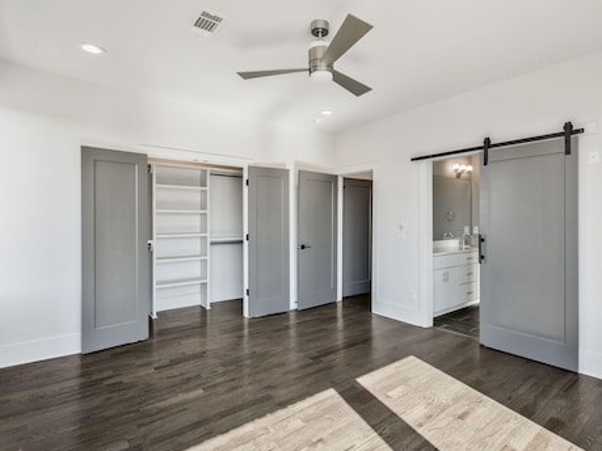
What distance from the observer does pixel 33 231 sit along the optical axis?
3.45 metres

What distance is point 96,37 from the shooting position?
2.82 m

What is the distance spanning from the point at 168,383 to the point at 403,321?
288cm

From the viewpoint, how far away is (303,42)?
2702 mm

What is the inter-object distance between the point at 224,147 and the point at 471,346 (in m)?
3.82

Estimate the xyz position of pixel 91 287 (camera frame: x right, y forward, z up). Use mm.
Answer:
(-2108, 3611, -632)

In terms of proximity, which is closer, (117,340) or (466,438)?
(466,438)

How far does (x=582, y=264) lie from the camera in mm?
2773

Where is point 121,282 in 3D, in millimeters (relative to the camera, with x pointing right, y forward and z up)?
(-1902, 3785, -610)

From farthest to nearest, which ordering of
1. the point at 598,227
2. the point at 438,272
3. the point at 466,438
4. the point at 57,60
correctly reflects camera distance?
the point at 438,272
the point at 57,60
the point at 598,227
the point at 466,438

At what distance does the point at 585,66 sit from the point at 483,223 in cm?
163

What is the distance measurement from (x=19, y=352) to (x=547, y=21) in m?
5.25

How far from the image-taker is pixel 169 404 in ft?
8.40

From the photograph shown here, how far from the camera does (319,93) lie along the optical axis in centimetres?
384

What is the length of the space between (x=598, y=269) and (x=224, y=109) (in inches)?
172

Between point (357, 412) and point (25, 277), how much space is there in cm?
328

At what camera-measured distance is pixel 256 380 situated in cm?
288

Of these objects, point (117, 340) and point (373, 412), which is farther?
point (117, 340)

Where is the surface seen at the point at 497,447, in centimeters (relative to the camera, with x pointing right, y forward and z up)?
(116, 190, -130)

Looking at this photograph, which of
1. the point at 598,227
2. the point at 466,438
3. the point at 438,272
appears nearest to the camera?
the point at 466,438

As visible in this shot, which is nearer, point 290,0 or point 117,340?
point 290,0

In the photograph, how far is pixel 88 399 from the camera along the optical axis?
8.78ft

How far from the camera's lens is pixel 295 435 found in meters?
2.11
